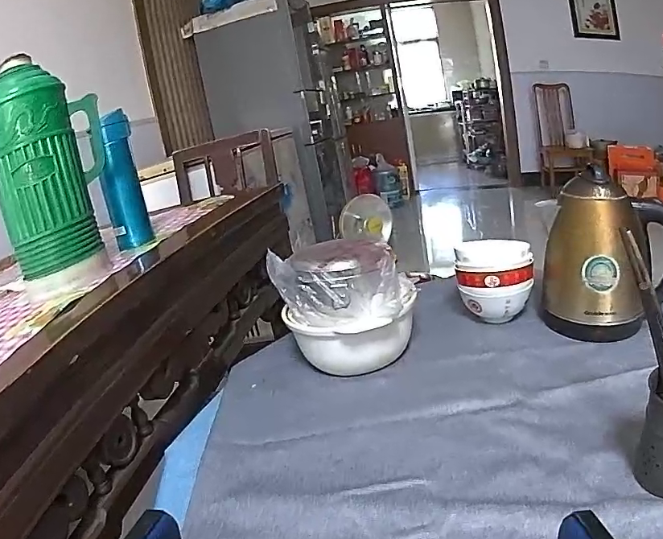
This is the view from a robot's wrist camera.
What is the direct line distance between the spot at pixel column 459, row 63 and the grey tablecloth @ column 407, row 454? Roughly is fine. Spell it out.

one hundred ninety-three inches

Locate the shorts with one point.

not found

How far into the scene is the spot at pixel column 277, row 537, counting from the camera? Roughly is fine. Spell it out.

sixteen inches

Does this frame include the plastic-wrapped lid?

yes

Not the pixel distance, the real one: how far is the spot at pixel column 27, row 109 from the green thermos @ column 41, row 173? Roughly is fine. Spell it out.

four inches

